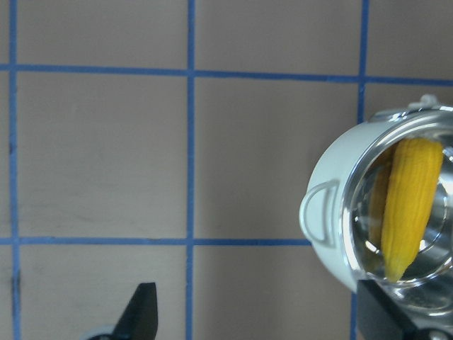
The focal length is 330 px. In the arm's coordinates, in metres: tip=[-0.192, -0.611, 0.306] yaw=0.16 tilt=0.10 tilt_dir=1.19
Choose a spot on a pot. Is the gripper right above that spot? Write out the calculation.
Pot: pixel (334, 219)
Going straight down, the gripper lands at: (226, 207)
Offset right in the picture ≈ 0.107 m
Offset up in the picture ≈ 0.004 m
Picture right, in the arm's axes = (cos(yaw), sin(yaw)) = (cos(0.16), sin(0.16)) = (0.987, 0.159)
Picture up, in the arm's axes = (-sin(yaw), cos(yaw)) = (-0.159, 0.987)
Move = offset right * picture right + offset up * picture up = 0.107 * (0.987, 0.159) + 0.004 * (-0.159, 0.987) = (0.105, 0.021) m
Goal = tip + move = (-0.192, -0.611) + (0.105, 0.021) = (-0.087, -0.590) m
Distance to move = sqrt(0.105^2 + 0.021^2) = 0.107 m
Lined up (within 0.02 m)? 0.107 >= 0.02, so no
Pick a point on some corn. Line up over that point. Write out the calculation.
Corn: pixel (417, 157)
Going straight down, the gripper lands at: (226, 207)
Offset right in the picture ≈ 0.221 m
Offset up in the picture ≈ 0.068 m
Picture right, in the arm's axes = (cos(yaw), sin(yaw)) = (cos(0.16), sin(0.16)) = (0.987, 0.159)
Picture up, in the arm's axes = (-sin(yaw), cos(yaw)) = (-0.159, 0.987)
Move = offset right * picture right + offset up * picture up = 0.221 * (0.987, 0.159) + 0.068 * (-0.159, 0.987) = (0.207, 0.102) m
Goal = tip + move = (-0.192, -0.611) + (0.207, 0.102) = (0.015, -0.509) m
Distance to move = sqrt(0.207^2 + 0.102^2) = 0.231 m
Lined up to begin with (within 0.02 m)? 0.231 >= 0.02, so no
